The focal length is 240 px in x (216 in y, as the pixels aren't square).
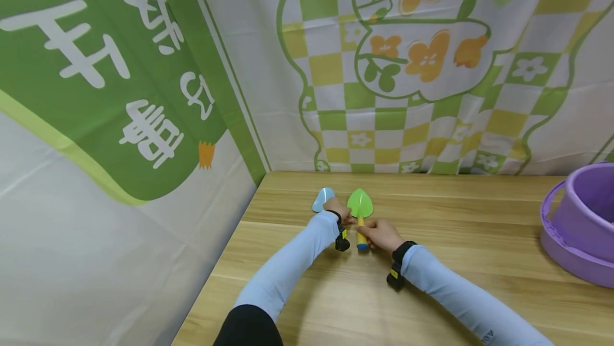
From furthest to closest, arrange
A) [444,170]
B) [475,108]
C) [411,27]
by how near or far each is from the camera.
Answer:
[444,170]
[475,108]
[411,27]

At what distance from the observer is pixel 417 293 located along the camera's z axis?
46.8cm

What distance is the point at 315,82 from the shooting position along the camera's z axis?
0.597 metres

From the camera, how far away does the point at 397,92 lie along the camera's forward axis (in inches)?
20.87

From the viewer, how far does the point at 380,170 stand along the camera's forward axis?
75.9 cm

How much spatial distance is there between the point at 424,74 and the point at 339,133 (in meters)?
0.254

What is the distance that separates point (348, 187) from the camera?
73.1cm

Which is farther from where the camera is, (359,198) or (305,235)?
(359,198)

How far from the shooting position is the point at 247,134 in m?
0.723

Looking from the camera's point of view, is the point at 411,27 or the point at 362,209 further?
the point at 362,209

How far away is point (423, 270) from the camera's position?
411mm

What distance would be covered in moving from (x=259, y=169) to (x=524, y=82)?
74.3cm

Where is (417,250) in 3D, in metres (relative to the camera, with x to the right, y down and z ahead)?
(0.188, 0.160, 0.430)

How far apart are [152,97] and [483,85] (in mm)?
674

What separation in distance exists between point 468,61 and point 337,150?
0.383 metres

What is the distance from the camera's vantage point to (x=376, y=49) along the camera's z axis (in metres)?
0.486

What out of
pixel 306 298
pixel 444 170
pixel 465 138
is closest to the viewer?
pixel 306 298

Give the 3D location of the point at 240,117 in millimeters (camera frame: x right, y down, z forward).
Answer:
(-214, -176, 683)

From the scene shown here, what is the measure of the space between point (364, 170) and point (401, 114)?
9.01 inches

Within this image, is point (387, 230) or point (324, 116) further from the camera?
point (324, 116)

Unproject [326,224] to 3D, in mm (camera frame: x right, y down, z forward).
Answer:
(25, 121, 488)

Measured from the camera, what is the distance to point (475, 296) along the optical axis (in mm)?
365

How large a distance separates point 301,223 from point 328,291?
20.7cm
